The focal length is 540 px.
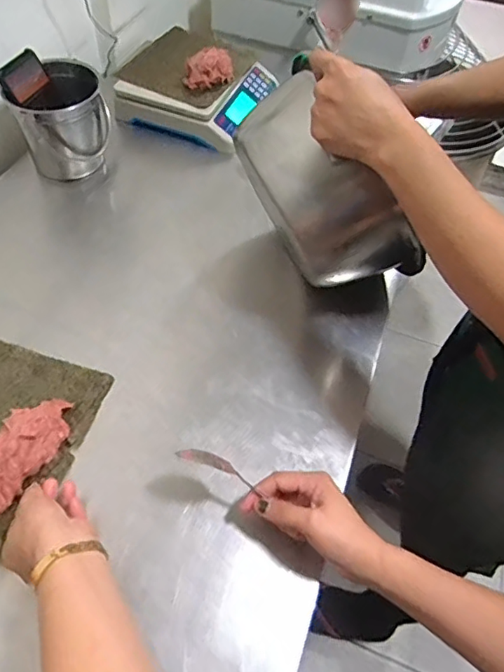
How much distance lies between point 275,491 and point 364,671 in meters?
0.870

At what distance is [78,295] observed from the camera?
2.279ft

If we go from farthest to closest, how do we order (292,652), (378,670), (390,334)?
(390,334)
(378,670)
(292,652)

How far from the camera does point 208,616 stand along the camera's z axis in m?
0.517

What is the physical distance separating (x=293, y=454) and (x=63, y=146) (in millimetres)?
532

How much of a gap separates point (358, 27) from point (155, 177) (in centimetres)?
56.1

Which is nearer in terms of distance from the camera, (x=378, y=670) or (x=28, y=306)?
(x=28, y=306)

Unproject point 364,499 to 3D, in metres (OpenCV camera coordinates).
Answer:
(0.283, 0.404, 1.441)

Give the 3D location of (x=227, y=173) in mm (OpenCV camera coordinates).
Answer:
(-39, -258, 828)

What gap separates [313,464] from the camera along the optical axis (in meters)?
0.589

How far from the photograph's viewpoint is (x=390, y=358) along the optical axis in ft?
5.167

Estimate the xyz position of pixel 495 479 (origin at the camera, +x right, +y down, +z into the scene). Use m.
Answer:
(0.293, 0.168, 0.684)

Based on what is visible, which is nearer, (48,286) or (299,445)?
(299,445)

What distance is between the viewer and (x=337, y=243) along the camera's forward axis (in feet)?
1.813

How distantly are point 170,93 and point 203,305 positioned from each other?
1.242 feet

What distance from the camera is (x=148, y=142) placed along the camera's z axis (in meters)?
0.887

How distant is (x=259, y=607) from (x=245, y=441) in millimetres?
150

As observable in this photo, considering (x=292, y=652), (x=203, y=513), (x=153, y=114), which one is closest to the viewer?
(x=292, y=652)

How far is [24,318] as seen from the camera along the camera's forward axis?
2.166ft

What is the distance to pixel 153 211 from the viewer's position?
2.673 feet

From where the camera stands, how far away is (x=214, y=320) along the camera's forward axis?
674 millimetres

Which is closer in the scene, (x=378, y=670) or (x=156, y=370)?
(x=156, y=370)

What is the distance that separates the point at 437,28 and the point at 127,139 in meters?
0.669
